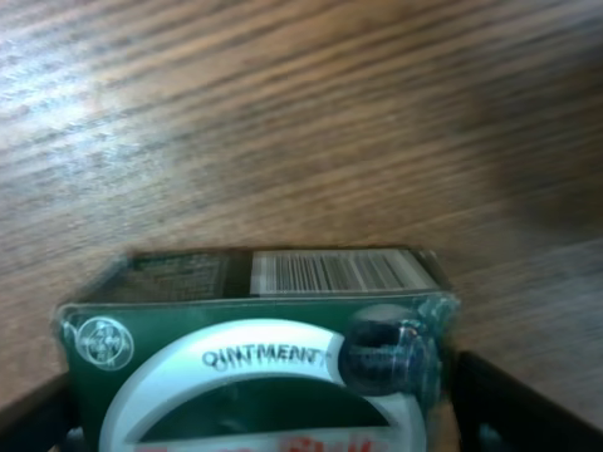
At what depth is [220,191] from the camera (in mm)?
86

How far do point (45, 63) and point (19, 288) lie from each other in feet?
0.166

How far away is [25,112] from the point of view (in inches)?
3.14

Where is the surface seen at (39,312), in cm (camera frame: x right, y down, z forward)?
(-6.2, 2.0, 9.3)

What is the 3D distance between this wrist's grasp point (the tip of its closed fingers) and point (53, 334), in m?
0.056

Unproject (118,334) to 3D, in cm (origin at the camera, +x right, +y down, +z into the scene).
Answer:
(-2.9, 1.7, 6.3)

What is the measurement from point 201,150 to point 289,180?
1.9cm

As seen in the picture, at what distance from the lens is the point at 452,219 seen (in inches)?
3.48

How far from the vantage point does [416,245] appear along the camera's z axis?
3.54 inches

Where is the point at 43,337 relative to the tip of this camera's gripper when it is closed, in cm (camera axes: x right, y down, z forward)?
(-5.8, -0.7, 0.0)

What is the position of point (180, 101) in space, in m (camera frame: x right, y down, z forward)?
(-0.024, -0.025, 0.080)

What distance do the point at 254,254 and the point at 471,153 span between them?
0.049 metres

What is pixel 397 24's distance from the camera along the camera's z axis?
77 mm

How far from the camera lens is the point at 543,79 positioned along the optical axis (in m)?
0.080

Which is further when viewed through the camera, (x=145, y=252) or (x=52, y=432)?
(x=145, y=252)

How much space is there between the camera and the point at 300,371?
0.220 feet

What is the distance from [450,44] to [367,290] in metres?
0.049

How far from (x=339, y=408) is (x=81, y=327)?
0.145 ft

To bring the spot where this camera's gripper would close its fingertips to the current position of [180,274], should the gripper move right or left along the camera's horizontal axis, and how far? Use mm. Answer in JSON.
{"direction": "left", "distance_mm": 19}

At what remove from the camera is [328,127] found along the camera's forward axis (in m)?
0.082

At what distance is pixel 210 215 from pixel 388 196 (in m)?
0.038

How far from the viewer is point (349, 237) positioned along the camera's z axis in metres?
0.089

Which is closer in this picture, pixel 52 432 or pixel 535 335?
pixel 52 432
